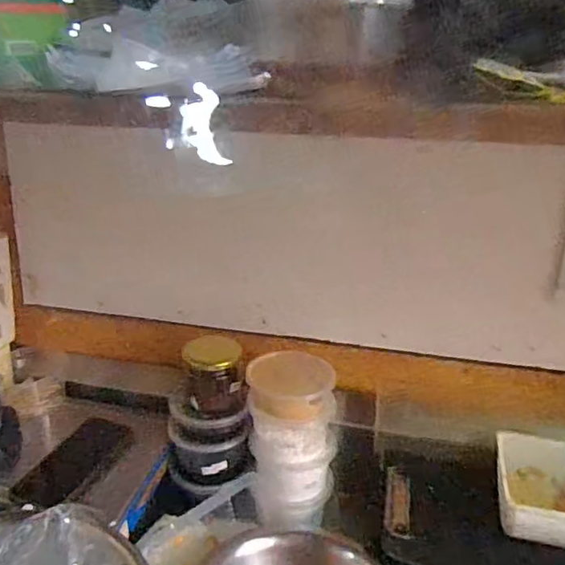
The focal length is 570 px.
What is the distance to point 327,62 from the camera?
398 mm

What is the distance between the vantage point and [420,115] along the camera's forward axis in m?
0.41

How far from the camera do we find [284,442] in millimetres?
744

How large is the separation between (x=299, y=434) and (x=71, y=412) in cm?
39.1

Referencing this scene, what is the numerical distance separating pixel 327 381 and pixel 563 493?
0.31 meters

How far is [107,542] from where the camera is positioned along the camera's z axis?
1.737ft

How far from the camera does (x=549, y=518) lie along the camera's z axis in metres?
0.65

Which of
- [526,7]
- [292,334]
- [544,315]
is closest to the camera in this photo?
[526,7]

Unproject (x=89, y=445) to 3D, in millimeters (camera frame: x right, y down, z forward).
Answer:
(-269, 225, 790)

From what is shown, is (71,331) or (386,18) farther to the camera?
(71,331)

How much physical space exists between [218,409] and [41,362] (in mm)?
336

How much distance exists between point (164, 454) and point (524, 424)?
49.1 cm

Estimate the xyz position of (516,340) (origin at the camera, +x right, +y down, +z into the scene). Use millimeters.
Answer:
(309, 75, 789)

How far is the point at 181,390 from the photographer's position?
78.3cm

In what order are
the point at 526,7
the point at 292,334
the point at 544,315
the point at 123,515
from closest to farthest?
the point at 526,7 < the point at 123,515 < the point at 544,315 < the point at 292,334

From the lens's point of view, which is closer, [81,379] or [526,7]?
[526,7]

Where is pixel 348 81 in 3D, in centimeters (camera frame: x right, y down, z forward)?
(4.7, -14.4, 40.3)

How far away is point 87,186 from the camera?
0.90 m

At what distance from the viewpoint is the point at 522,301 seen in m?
0.78

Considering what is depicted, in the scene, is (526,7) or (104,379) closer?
(526,7)

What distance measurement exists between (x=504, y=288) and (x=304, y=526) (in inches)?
16.08

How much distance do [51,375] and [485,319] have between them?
2.181 ft

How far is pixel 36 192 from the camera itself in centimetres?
88.6
